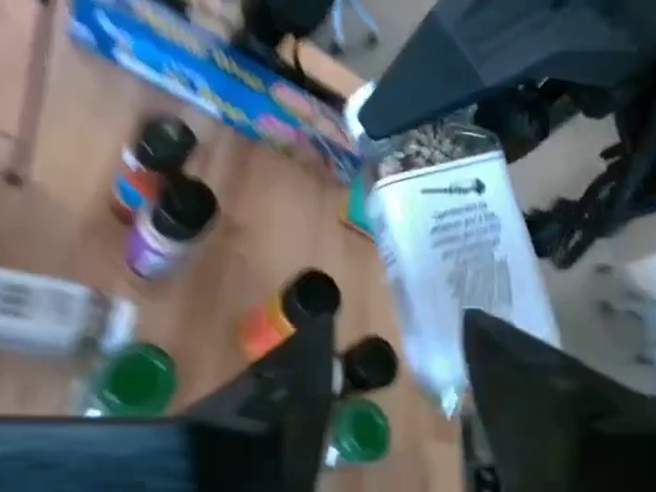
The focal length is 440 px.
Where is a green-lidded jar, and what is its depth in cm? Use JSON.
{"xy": [360, 425], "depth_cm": 31.8}
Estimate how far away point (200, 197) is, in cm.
32.4
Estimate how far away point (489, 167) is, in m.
0.140
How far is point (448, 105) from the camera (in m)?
0.129
